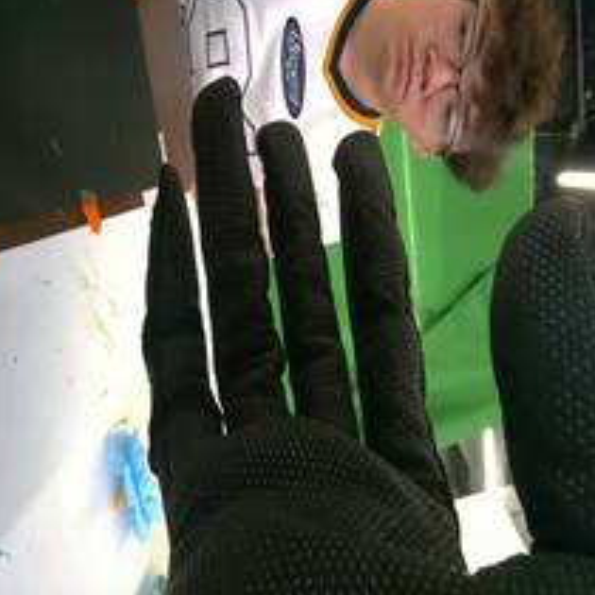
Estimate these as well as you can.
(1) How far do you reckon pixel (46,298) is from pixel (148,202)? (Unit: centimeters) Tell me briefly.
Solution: Roughly 12.7 centimeters in a straight line.
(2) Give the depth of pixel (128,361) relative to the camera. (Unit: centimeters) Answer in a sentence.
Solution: That's 24.0 centimeters.
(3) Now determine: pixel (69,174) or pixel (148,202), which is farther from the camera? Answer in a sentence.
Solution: It's pixel (148,202).
